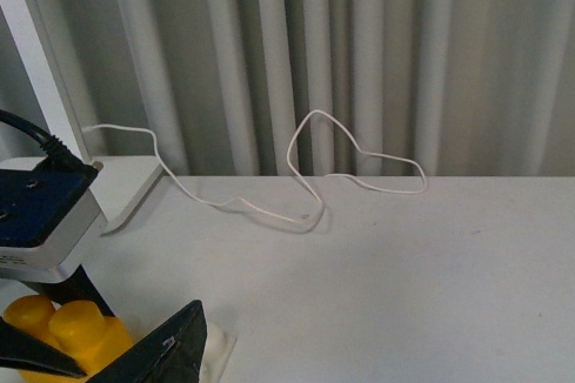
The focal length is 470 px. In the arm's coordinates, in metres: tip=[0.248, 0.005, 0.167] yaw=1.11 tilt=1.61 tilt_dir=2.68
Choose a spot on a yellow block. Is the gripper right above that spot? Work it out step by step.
Yellow block: pixel (72, 331)
Spot straight below the gripper: below the image
Offset right in the image ≈ -0.167 m
Offset up in the image ≈ 0.118 m
Image right, in the arm's axes = (cos(yaw), sin(yaw)) = (cos(1.11), sin(1.11)) = (0.445, 0.896)
Image up, in the arm's axes = (-sin(yaw), cos(yaw)) = (-0.896, 0.445)
Move = offset right * image right + offset up * image up = -0.167 * (0.445, 0.896) + 0.118 * (-0.896, 0.445) = (-0.180, -0.097) m
New position = tip + move = (0.248, 0.005) + (-0.180, -0.097) = (0.068, -0.092) m
Length of the move = sqrt((-0.180)^2 + (-0.097)^2) = 0.204 m
Lined up (within 0.02 m)? 0.204 >= 0.02, so no
